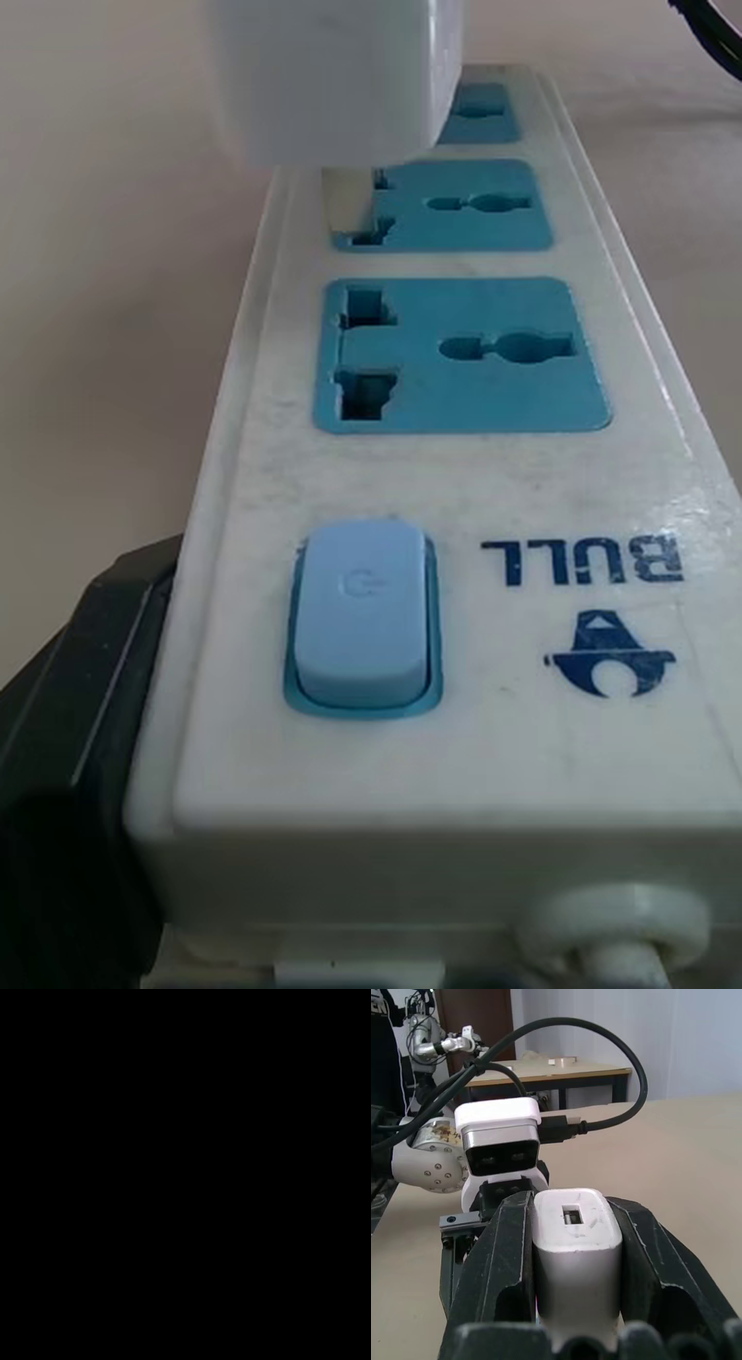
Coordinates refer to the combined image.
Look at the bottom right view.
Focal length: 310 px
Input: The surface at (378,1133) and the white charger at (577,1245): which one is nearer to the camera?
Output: the white charger at (577,1245)
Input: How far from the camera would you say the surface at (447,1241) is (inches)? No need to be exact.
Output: about 7 inches
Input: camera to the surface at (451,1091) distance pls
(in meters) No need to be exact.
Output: about 0.19 meters
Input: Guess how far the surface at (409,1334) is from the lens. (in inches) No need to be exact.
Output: about 8 inches
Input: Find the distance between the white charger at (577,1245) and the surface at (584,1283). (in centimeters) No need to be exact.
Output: about 1 centimeter
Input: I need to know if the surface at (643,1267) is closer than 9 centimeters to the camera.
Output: yes
